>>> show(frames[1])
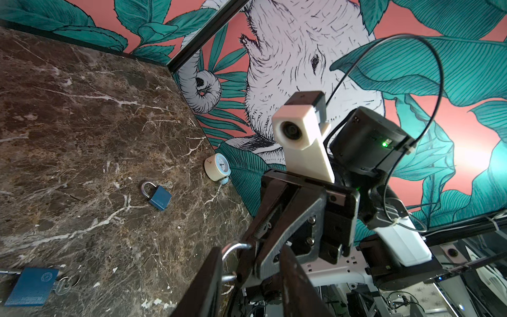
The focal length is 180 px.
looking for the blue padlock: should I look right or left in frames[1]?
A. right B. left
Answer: B
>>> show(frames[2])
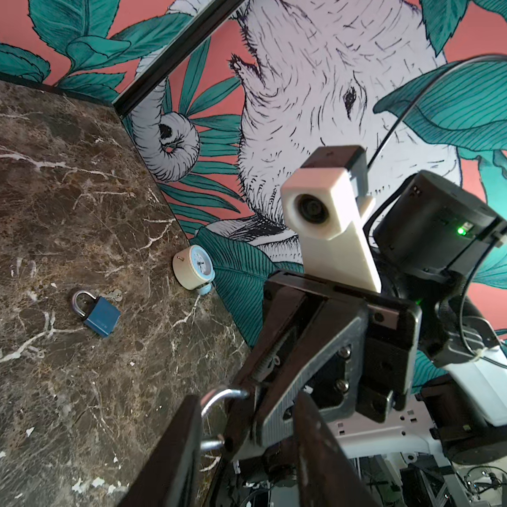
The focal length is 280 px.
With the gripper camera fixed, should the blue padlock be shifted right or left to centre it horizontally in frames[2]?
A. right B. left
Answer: A
